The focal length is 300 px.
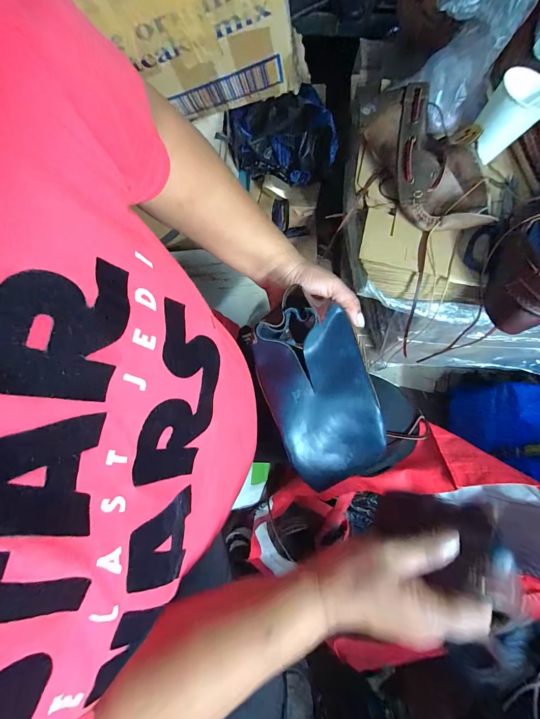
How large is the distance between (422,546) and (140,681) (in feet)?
0.741

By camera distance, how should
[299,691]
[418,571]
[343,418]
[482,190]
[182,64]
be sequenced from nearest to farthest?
[418,571] → [343,418] → [182,64] → [482,190] → [299,691]

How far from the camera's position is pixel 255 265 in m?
0.338

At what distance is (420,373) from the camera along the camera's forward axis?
0.833 metres

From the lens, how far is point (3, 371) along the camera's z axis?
0.384ft

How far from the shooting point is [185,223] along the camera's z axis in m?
0.309

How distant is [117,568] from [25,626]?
3.6 cm

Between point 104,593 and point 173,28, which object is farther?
point 173,28

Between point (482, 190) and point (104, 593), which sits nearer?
point (104, 593)

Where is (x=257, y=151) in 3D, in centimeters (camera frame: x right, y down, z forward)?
(-2.1, -36.0, 52.1)

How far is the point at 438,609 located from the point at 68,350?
0.288 meters

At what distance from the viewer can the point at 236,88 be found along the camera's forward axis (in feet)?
1.316

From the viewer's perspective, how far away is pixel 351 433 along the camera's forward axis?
0.324m

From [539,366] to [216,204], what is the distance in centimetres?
61.6

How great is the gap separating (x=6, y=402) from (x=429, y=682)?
643mm

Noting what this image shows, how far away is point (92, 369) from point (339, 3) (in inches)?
34.19

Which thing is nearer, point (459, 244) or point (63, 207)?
point (63, 207)

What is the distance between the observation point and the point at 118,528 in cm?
15.3

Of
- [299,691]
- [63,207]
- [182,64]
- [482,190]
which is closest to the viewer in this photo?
[63,207]

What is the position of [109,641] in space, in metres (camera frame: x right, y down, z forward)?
(-0.080, 0.141, 0.149)

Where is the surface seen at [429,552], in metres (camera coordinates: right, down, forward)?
(0.125, 0.151, 0.232)

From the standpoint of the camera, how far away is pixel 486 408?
0.667 meters

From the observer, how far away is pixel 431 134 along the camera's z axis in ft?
1.503
